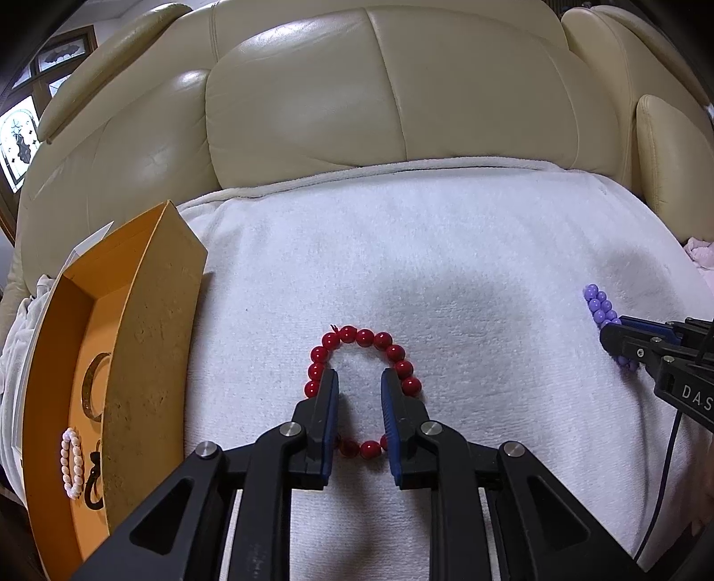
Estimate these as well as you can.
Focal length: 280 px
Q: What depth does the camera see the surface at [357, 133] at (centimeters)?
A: 26.4 cm
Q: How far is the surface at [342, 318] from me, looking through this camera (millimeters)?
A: 157 mm
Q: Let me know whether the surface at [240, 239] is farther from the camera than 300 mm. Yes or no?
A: No
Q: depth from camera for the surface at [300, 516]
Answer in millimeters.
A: 92 mm
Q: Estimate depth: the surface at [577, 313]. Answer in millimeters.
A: 136 mm
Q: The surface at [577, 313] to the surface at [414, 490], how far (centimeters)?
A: 14.6 cm
